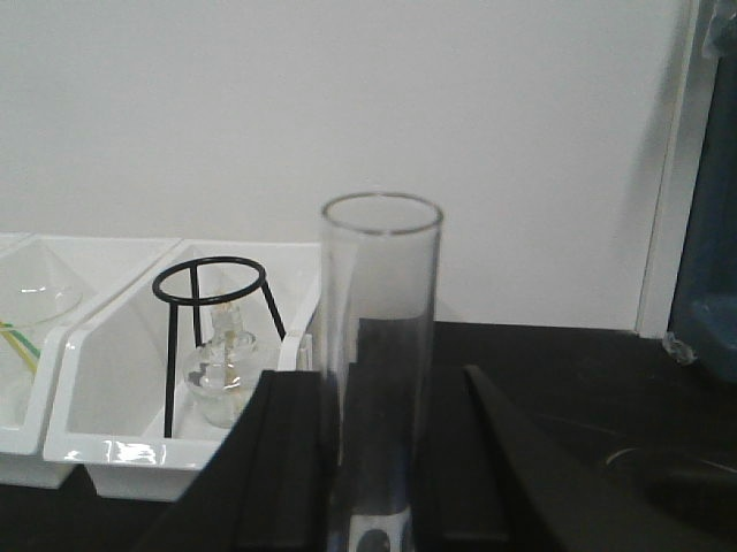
- Depth estimate for pixel (362, 426), please.
- The depth is 9.8cm.
- Depth estimate for pixel (555, 193), please.
- The depth is 54.7cm.
- Depth estimate for pixel (454, 128), please.
- The depth is 53.6cm.
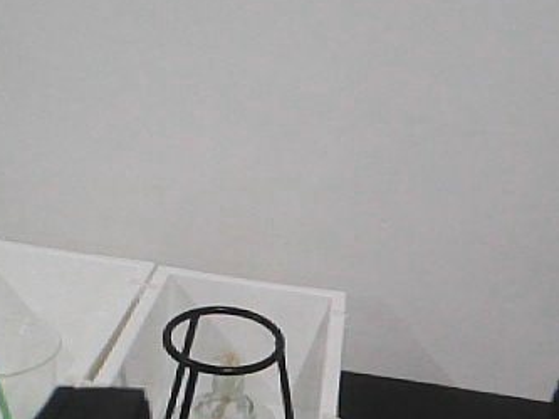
- Depth estimate for pixel (32, 114), please.
- The depth is 71.5cm.
- Depth estimate for pixel (548, 19), please.
- The depth is 63.6cm.
- Depth estimate for pixel (98, 155), please.
- The depth is 72.1cm.
